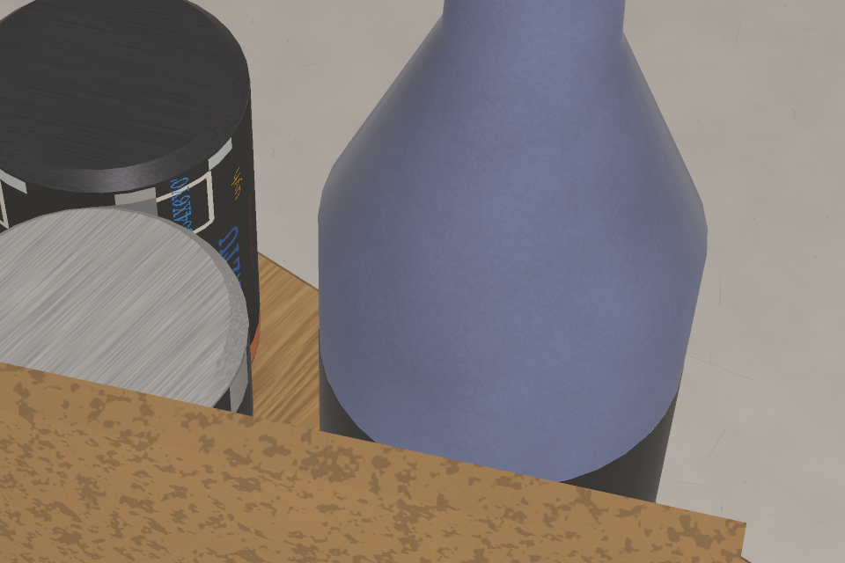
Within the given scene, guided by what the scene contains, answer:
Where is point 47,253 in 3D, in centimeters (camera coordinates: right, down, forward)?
(-8.9, -0.7, 51.0)

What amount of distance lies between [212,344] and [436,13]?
1.126 m

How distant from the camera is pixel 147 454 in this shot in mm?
346

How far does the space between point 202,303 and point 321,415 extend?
5.8 cm

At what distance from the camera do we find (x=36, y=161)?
0.528 meters

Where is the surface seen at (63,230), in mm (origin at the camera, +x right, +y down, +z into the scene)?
(-86, -12, 514)

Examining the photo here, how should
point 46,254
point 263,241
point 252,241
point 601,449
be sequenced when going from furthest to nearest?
point 263,241, point 252,241, point 46,254, point 601,449

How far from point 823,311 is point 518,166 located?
3.557ft

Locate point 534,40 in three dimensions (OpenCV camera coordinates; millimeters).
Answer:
(19, -40, 360)

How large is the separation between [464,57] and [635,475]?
112 mm

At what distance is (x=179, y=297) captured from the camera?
1.648 ft

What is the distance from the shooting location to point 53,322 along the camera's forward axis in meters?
0.497

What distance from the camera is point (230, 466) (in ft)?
1.126

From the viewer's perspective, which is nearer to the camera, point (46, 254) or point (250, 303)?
point (46, 254)

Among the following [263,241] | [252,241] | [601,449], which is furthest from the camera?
[263,241]

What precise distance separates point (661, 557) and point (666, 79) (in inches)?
49.25

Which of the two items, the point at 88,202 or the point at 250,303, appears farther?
the point at 250,303

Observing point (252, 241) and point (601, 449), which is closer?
point (601, 449)

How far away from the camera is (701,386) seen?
4.556 feet

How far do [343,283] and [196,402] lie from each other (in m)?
0.091

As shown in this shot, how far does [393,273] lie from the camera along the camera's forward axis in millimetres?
396

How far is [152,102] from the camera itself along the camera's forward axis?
0.542 metres

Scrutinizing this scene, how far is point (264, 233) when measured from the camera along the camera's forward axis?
145.8cm
